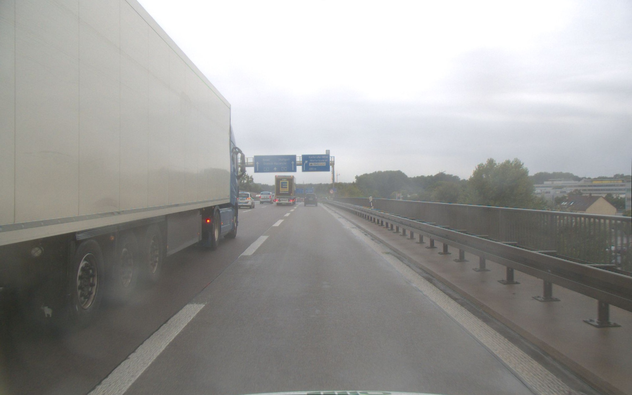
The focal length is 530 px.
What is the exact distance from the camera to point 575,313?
5.91 metres

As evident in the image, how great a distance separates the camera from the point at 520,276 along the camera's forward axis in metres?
8.29

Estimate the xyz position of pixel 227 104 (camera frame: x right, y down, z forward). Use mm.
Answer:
(-2691, -2472, 15303)

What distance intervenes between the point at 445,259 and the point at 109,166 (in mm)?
6832

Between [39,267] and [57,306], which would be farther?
[57,306]

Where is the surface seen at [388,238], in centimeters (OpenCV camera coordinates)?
(205, 129, 1623)

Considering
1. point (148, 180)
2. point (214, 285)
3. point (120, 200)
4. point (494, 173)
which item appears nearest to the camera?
point (120, 200)

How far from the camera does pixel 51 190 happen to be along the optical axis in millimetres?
4764

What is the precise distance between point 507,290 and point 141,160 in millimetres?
5379

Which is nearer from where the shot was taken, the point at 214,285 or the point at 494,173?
the point at 214,285

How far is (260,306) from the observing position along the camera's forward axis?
6766 mm

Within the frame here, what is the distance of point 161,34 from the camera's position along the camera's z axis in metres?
8.37

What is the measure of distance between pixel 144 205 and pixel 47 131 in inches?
118

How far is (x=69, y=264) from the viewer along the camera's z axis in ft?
15.8

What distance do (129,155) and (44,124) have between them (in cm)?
227

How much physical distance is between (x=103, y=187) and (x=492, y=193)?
2469 inches

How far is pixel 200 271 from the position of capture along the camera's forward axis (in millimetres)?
9799

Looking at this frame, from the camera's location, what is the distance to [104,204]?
6.04m

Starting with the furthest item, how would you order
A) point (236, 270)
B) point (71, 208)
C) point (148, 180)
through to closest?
point (236, 270) > point (148, 180) > point (71, 208)

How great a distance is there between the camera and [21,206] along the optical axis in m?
4.24

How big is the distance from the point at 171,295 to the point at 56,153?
314 centimetres

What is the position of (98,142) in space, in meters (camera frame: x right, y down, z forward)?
(-2.44, -0.54, 5.83)

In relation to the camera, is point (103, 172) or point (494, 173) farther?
point (494, 173)
